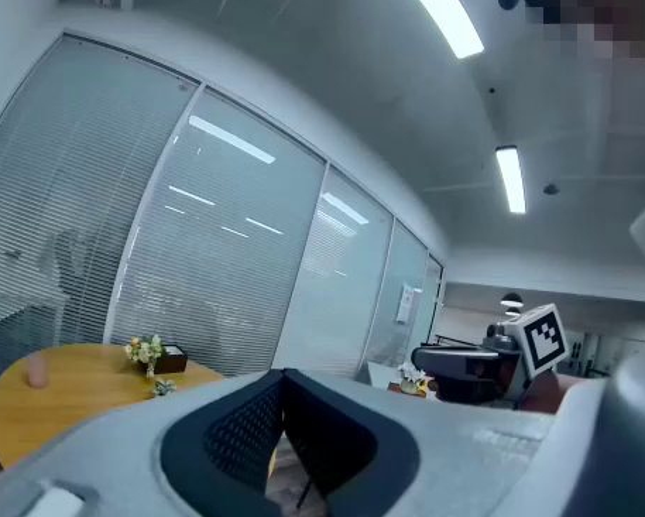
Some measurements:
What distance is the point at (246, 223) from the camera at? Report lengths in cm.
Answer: 135.0 cm
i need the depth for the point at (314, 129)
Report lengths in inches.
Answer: 69.7 in
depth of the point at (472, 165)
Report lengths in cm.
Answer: 287.4 cm
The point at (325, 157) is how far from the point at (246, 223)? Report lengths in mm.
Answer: 972 mm
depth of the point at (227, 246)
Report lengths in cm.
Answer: 126.7 cm
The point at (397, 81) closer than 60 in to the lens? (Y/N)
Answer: N
